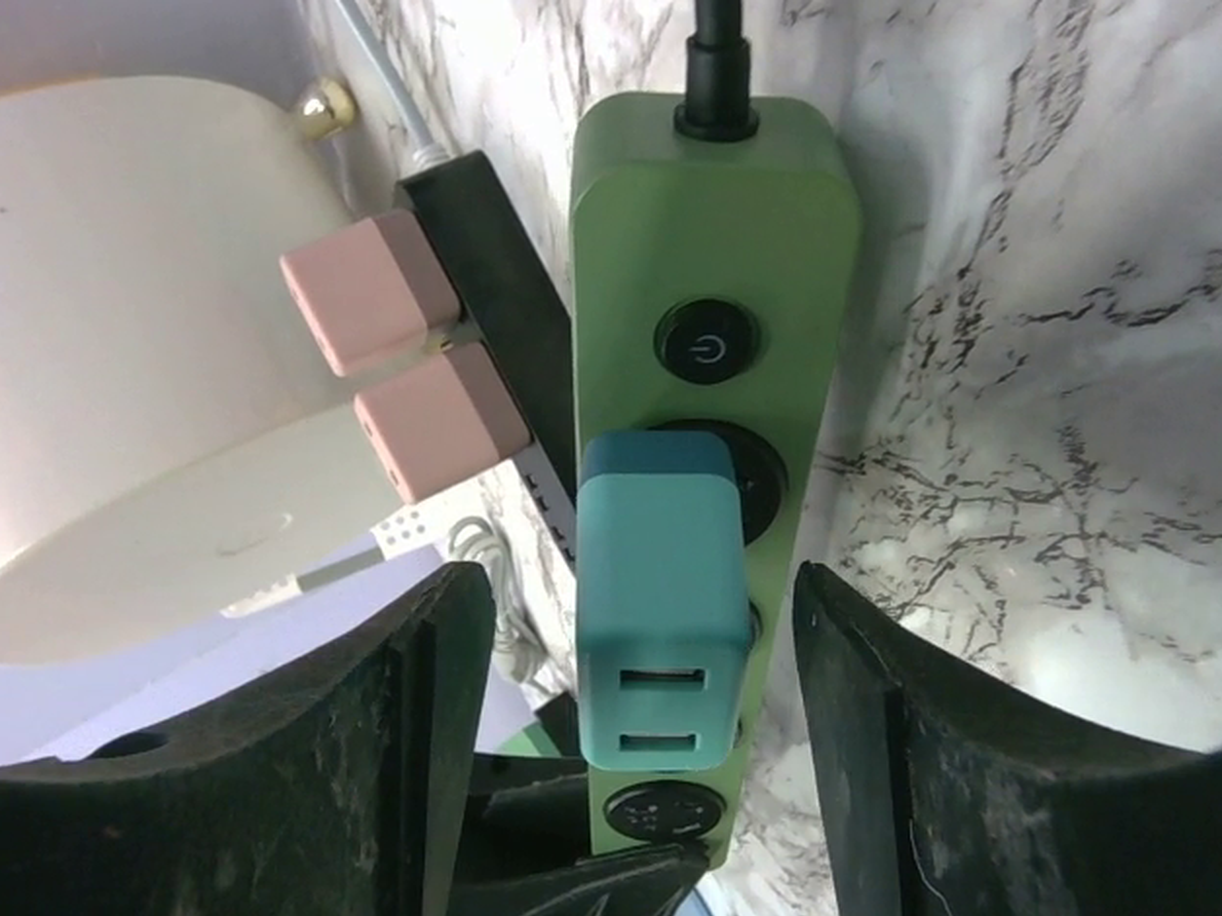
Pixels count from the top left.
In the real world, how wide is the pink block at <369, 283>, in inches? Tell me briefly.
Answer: My estimate is 1.8in.
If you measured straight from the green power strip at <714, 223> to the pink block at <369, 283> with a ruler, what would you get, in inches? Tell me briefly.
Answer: Just about 7.2in.
